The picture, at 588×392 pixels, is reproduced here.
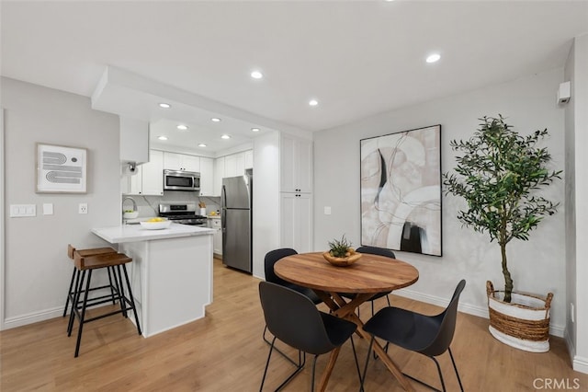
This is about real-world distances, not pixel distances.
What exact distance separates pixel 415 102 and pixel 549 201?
168cm

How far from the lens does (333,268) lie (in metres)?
1.92

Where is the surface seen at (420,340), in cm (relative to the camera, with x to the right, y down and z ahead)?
(73, 84, 149)

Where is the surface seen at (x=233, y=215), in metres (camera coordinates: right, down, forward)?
(-1.10, 0.36, 4.70)

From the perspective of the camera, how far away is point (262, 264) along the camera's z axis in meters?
4.12

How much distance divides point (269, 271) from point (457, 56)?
2461 millimetres

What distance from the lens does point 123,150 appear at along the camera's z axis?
3.19 meters

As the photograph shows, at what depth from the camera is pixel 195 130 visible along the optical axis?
4.21 m

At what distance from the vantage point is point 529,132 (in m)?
2.51

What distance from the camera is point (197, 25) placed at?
178 centimetres

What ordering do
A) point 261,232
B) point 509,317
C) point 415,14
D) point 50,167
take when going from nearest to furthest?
point 415,14 → point 509,317 → point 50,167 → point 261,232

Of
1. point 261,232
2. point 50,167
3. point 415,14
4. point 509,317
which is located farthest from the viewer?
point 261,232

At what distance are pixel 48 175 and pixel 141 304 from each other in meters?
1.69

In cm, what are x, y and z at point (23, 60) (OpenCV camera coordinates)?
(-231, -116, 219)

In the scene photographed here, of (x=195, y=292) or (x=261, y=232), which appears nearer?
(x=195, y=292)

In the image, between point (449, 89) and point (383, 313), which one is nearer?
point (383, 313)

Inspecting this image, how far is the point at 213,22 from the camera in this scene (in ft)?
5.75

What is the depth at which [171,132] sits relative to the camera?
4.33 metres

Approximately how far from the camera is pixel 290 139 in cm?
411

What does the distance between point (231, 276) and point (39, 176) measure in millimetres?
2737

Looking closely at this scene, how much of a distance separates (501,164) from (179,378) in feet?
10.2

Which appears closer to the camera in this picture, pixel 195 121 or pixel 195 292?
pixel 195 292

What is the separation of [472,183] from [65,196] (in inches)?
166
